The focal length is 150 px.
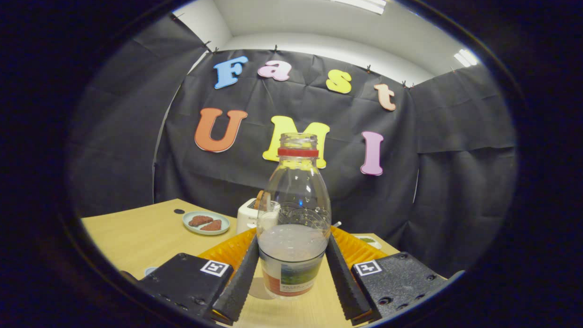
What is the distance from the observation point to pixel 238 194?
782 mm

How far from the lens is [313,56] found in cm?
93.2

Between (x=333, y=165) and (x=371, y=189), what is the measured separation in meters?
0.295

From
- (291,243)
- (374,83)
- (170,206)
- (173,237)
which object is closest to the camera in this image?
(291,243)

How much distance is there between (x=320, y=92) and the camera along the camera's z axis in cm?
89.0

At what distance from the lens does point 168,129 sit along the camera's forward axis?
784 millimetres

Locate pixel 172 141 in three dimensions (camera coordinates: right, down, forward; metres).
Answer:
(-0.781, -0.173, 0.787)

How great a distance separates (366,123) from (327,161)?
40.3 centimetres

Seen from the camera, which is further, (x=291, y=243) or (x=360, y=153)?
(x=360, y=153)

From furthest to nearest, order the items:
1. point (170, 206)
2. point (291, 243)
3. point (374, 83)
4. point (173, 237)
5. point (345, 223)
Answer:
point (374, 83) → point (345, 223) → point (170, 206) → point (173, 237) → point (291, 243)

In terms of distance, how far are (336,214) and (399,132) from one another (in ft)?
2.560

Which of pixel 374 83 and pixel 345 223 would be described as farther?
pixel 374 83

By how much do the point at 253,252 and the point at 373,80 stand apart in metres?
1.396

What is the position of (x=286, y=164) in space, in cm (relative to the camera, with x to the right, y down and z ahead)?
(-0.4, 0.1, 10.6)

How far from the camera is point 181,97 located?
812 millimetres

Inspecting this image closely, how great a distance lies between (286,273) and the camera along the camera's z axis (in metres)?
0.091

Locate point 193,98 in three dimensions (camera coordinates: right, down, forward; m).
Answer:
(-0.697, -0.538, 0.836)

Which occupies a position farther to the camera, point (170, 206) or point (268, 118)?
point (268, 118)

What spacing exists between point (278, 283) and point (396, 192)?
1006mm

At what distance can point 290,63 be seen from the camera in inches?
36.19

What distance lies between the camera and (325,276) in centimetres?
31.6

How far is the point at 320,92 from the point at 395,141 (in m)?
0.634

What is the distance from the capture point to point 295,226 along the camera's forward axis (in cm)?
9.4
